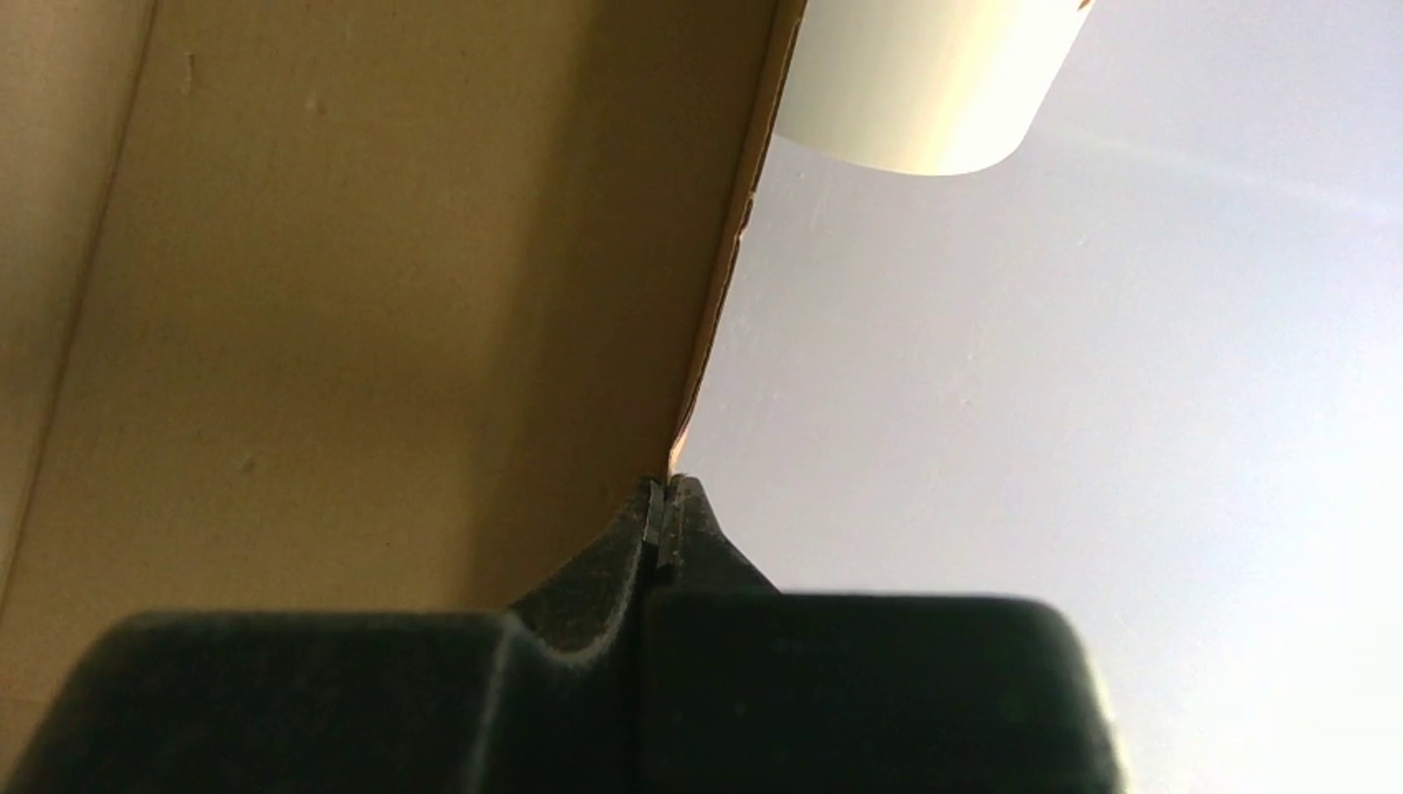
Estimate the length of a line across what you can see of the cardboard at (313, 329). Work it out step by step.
True size ≈ 12.5 cm
Edges: (87, 266), (677, 431)
Size in the image = √((677 - 87)² + (431 - 266)²) = 613 px
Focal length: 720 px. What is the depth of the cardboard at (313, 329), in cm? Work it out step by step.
Distance = focal length × true size / size in the image = 720 × 12.5 / 613 = 14.7 cm
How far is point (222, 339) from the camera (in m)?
0.148
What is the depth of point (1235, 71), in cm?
56.4
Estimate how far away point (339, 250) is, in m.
0.148
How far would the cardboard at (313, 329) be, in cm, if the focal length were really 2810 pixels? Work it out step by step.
Distance = focal length × true size / size in the image = 2810 × 12.5 / 613 = 57.3 cm
